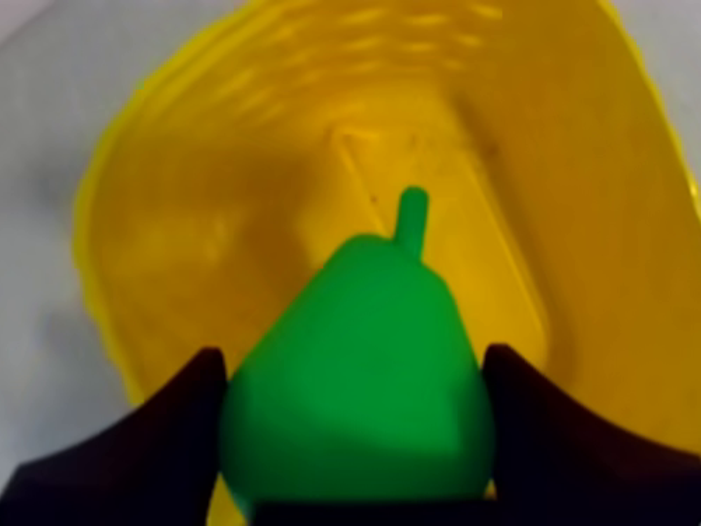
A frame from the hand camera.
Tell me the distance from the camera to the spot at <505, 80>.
About 7.6 in
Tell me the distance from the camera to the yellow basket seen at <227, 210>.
About 9.3 in
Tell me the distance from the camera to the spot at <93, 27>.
About 10.1 in
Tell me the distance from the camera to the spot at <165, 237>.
About 7.9 in
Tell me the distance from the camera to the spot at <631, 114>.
About 5.7 in
